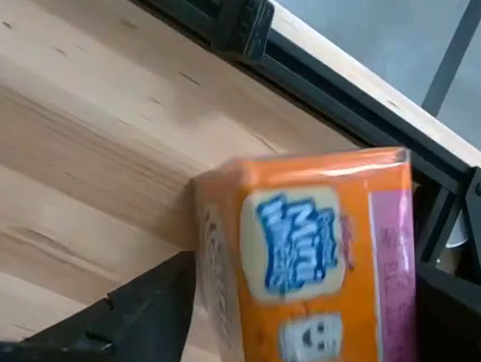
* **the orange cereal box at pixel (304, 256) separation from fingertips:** 0.04 m.
